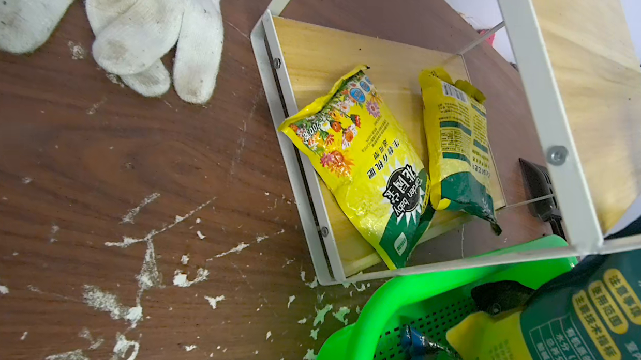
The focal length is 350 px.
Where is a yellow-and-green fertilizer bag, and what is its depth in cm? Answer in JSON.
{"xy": [355, 142], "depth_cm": 26.0}
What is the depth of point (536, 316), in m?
0.234
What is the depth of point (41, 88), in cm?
19.3
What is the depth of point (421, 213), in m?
0.312
